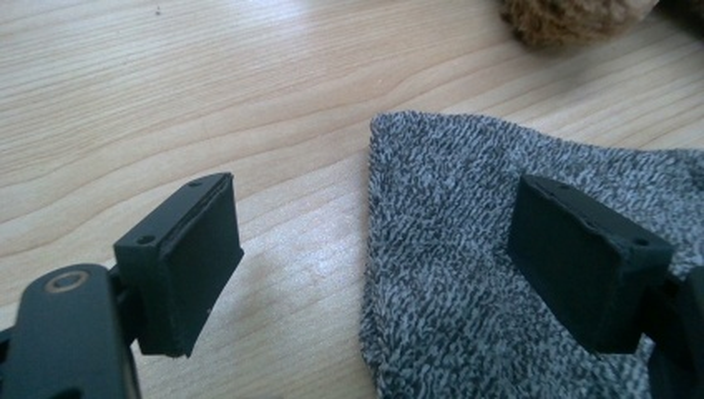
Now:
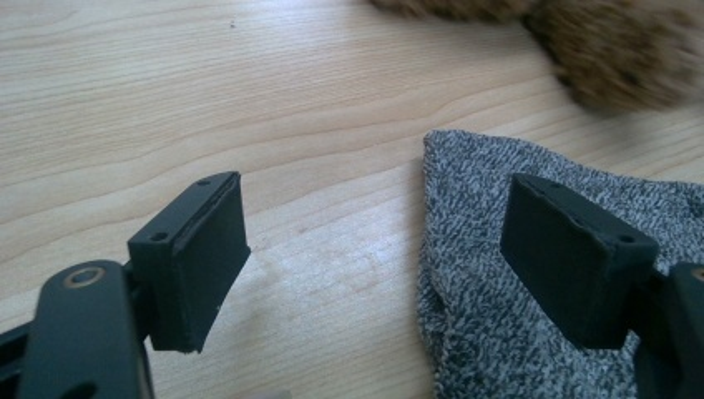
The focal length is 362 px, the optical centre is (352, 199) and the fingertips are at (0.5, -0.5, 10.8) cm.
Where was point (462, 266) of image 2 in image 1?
[407, 279]
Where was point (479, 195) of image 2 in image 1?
[430, 188]
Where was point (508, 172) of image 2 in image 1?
[467, 157]
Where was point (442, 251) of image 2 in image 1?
[384, 262]
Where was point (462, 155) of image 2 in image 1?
[411, 141]
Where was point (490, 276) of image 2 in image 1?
[438, 291]
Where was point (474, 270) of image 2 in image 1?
[421, 282]
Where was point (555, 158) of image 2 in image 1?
[525, 135]
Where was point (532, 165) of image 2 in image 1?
[496, 146]
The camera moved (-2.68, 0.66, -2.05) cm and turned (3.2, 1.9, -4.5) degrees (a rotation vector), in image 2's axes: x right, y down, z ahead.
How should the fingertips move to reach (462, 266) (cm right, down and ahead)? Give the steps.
In image 1: (407, 279)
Lens distortion: small
Corrected for the turn = (407, 279) rotated by (-3.2, -1.9, 4.5) degrees = (388, 304)
Disparity in x = 388 - 462 = -74 px
Pixels from centre = 388 - 352 = 36 px
Depth = (focal length × move right - pixels from centre × move ahead) / disparity = (362 × (-2.68) - 36 × (-2.05)) / (-74) = (-970.16 - (-73.8)) / (-74) = -896.36 / (-74) = 12.1 cm
Right of the camera = (x - centre x) × depth / focal length = (462 - 352) × 12.1 / 362 = 3.7 cm
Down from the camera = (y - centre y) × depth / focal length = (266 - 199) × 12.1 / 362 = 2.2 cm
Offset = (right, down, depth) - fingertips = (3.7, 2.2, 12.1) - (0.5, -0.5, 10.8) = (3.2, 2.7, 1.3) cm
Between the fingers? no
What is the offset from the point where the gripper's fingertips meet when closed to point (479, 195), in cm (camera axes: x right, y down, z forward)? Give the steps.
In image 1: (430, 188)
Lens distortion: small
Corrected for the turn = (430, 188) rotated by (-3.2, -1.9, 4.5) degrees = (417, 214)
Disparity in x = 417 - 479 = -62 px
Pixels from centre = 417 - 352 = 65 px
Depth = (focal length × move right - pixels from centre × move ahead) / disparity = (362 × (-2.68) - 65 × (-2.05)) / (-62) = (-970.16 - (-133.25)) / (-62) = -836.91 / (-62) = 13.5 cm
Right of the camera = (x - centre x) × depth / focal length = (479 - 352) × 13.5 / 362 = 4.7 cm
Down from the camera = (y - centre y) × depth / focal length = (195 - 199) × 13.5 / 362 = -0.1 cm
Offset = (right, down, depth) - fingertips = (4.7, -0.1, 13.5) - (0.5, -0.5, 10.8) = (4.2, 0.4, 2.7) cm
Between the fingers? no
